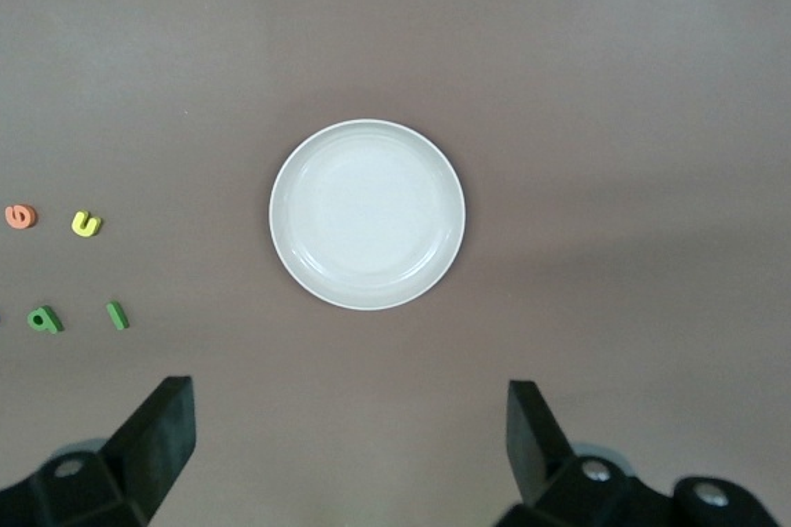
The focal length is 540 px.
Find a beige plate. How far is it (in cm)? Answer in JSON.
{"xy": [367, 215], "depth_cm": 56.2}
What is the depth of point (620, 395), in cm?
60.7
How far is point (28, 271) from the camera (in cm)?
57.3
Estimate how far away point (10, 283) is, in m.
0.57
